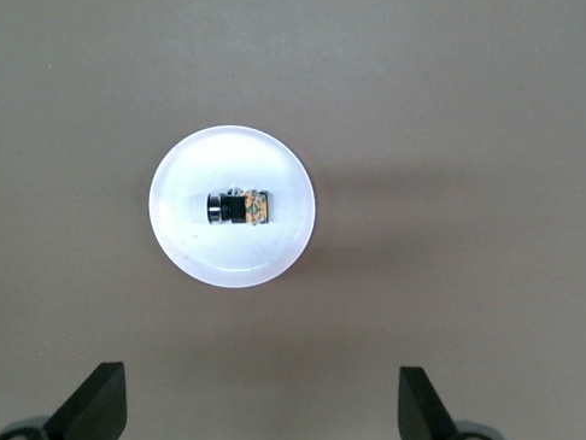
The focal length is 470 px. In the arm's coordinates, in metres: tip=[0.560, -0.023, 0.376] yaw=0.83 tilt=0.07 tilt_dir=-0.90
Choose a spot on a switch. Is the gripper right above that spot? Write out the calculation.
Switch: at (238, 207)
Spot straight below the gripper: (288, 198)
Offset right in the picture ≈ -0.055 m
Offset up in the picture ≈ -0.005 m
Picture right, in the arm's axes = (cos(yaw), sin(yaw)) = (cos(0.83), sin(0.83)) = (0.675, 0.738)
Picture up, in the arm's axes = (-sin(yaw), cos(yaw)) = (-0.738, 0.675)
Move = offset right × picture right + offset up × picture up = -0.055 × (0.675, 0.738) + (-0.005) × (-0.738, 0.675) = (-0.033, -0.044) m
New position = tip + move = (0.560, -0.023) + (-0.033, -0.044) = (0.527, -0.067) m
Length of the move = √((-0.033)² + (-0.044)²) = 0.055 m
Lined up (within 0.02 m)? 0.055 ≥ 0.02, so no
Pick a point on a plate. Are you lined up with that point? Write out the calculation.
Plate: at (186, 242)
Spot straight below the gripper: (288, 198)
Offset right in the picture ≈ -0.120 m
Offset up in the picture ≈ -0.051 m
Picture right, in the arm's axes = (cos(yaw), sin(yaw)) = (cos(0.83), sin(0.83)) = (0.675, 0.738)
Picture up, in the arm's axes = (-sin(yaw), cos(yaw)) = (-0.738, 0.675)
Move = offset right × picture right + offset up × picture up = -0.120 × (0.675, 0.738) + (-0.051) × (-0.738, 0.675) = (-0.043, -0.123) m
New position = tip + move = (0.560, -0.023) + (-0.043, -0.123) = (0.517, -0.146) m
Length of the move = √((-0.043)² + (-0.123)²) = 0.130 m
Lined up (within 0.02 m)? 0.130 ≥ 0.02, so no
